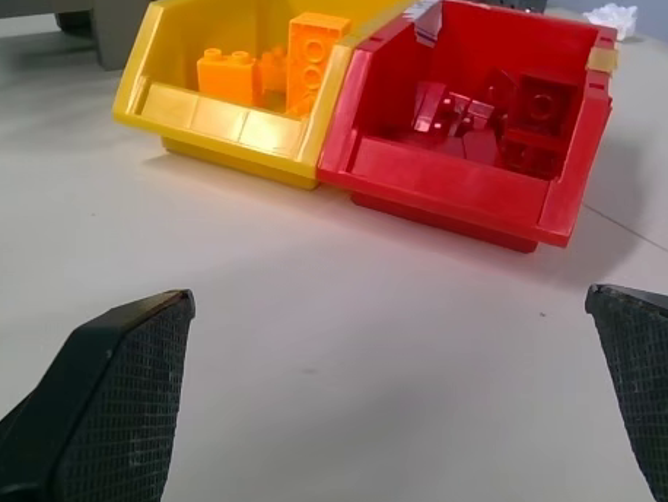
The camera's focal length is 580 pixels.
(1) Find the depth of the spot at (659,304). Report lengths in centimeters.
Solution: Around 8.3 cm
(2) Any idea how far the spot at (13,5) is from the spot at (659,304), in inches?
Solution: Around 16.0 in
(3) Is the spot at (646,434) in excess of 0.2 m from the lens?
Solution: No
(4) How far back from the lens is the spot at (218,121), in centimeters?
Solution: Around 28.7 cm
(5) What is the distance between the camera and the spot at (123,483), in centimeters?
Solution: Around 6.9 cm
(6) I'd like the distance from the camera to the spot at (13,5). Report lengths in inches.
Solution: Around 14.3 in
